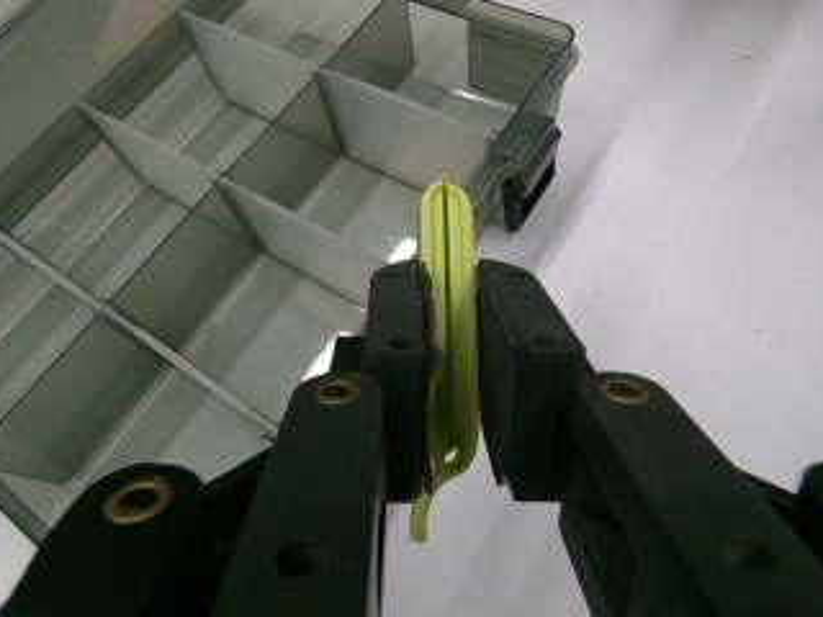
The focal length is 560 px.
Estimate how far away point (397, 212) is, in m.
0.20
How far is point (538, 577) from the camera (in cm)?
14.5
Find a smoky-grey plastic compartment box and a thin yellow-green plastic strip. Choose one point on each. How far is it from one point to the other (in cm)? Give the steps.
Smoky-grey plastic compartment box: at (147, 278), depth ~ 15.4 cm
Thin yellow-green plastic strip: at (446, 250), depth ~ 9.6 cm
Difference across the image ~ 7.9 cm
Depth difference = 15.4 - 9.6 = 5.8 cm
Straight-line distance = sqrt(difference across the image**2 + depth difference**2) = sqrt(7.9**2 + 5.8**2) = 9.8 cm
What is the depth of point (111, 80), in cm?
18.6
